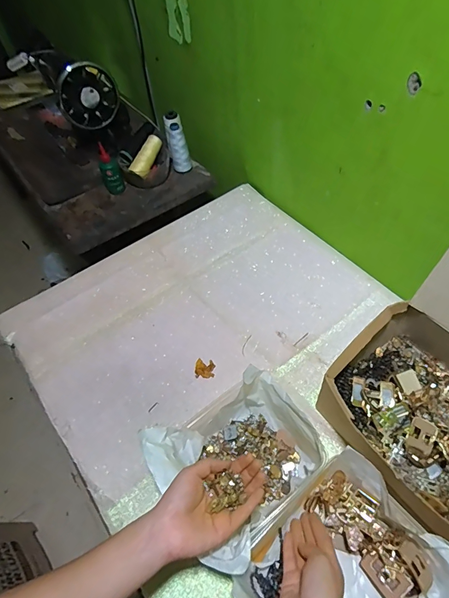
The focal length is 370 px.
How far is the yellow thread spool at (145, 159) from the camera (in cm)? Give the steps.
Endpoints: (159, 137), (136, 175)
Real span: about 10.8 cm
Apparent span = sqrt((159 - 136)^2 + (175 - 137)^2) = 44 px
Distance from the camera = focal length * real span / apparent span = 370 * 10.8 / 44 = 90.8 cm
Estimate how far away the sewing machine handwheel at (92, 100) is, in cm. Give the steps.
Endpoints: (87, 61), (87, 131)
Real span: about 16.2 cm
Apparent span = 131 - 61 = 70 px
Distance from the camera = focal length * real span / apparent span = 370 * 16.2 / 70 = 85.6 cm
